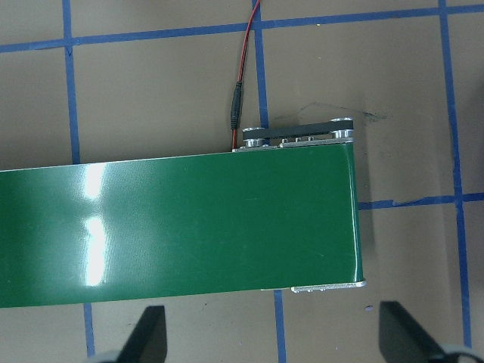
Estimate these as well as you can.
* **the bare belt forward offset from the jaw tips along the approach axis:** 222mm
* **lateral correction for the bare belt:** 79mm left
